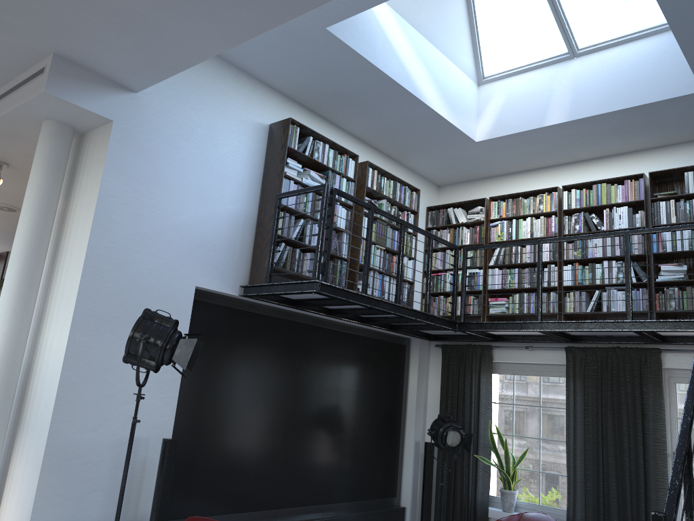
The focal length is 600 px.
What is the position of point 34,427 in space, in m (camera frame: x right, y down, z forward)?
(-2.18, 1.33, 4.19)

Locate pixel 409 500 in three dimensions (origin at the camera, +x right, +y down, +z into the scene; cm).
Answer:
(73, 309, 701)

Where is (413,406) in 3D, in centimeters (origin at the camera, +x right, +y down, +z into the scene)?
(80, 207, 731)

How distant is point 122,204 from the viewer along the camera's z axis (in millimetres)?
4612

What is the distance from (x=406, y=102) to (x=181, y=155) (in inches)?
90.2

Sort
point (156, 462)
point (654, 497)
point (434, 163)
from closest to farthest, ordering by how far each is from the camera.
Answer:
point (156, 462), point (654, 497), point (434, 163)

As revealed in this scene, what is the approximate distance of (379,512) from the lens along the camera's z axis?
6636 mm

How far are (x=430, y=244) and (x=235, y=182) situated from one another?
2090 millimetres

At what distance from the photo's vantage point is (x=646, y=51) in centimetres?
573

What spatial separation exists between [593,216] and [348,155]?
8.89 feet

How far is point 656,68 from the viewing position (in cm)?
563

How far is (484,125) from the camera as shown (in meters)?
6.72

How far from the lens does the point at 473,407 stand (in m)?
6.97

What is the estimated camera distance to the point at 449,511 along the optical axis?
685 centimetres

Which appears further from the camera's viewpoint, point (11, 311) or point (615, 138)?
point (615, 138)

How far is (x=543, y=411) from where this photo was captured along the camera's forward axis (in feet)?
21.9

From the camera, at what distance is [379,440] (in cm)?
688

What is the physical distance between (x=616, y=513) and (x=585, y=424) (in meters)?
0.83

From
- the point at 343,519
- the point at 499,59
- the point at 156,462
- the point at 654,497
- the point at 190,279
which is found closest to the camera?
the point at 156,462

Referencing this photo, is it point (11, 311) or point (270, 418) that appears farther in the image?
point (270, 418)

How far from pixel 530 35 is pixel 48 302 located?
5.20 m

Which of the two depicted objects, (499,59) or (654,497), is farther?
(499,59)

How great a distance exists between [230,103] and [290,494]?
12.3 feet
